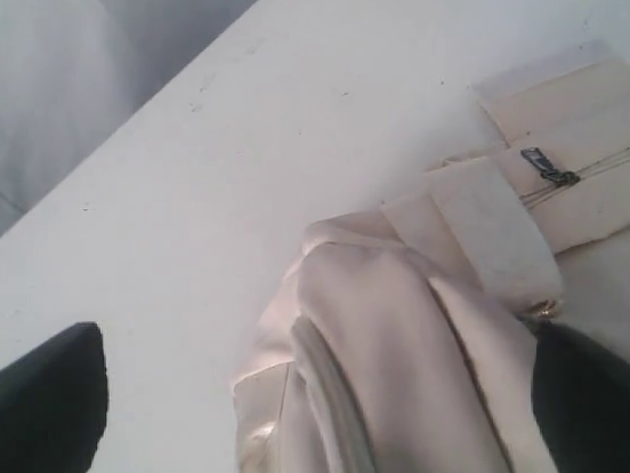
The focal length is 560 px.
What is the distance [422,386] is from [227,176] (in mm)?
235

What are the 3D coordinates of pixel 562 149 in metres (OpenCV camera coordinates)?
(0.137, -0.049, 0.312)

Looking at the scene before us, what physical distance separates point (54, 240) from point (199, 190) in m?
0.12

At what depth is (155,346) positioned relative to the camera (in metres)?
0.38

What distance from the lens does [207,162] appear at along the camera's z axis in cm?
43.1

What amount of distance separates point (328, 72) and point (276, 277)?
17.4 centimetres

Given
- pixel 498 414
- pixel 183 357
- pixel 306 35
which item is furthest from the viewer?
pixel 306 35

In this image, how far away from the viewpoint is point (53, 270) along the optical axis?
1.396 ft

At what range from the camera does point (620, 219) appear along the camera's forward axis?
28.0cm

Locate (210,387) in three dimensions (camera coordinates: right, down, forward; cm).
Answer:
(-6.5, 9.3, 35.4)

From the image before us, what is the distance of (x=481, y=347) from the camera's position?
245 mm

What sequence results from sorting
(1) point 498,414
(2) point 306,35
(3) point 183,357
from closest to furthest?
(1) point 498,414
(3) point 183,357
(2) point 306,35

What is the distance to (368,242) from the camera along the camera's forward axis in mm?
292

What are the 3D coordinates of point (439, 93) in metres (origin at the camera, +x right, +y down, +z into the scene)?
(0.089, -0.103, 0.399)

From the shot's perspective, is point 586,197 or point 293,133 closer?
point 586,197

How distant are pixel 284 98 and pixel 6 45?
0.696 feet

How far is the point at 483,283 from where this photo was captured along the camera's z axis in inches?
10.36

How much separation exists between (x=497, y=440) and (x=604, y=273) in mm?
104

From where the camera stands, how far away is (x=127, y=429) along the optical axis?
361mm

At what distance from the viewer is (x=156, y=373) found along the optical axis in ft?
1.21

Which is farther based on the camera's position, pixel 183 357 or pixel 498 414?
pixel 183 357

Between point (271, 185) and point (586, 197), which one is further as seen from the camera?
point (271, 185)

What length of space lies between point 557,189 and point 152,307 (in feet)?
0.87
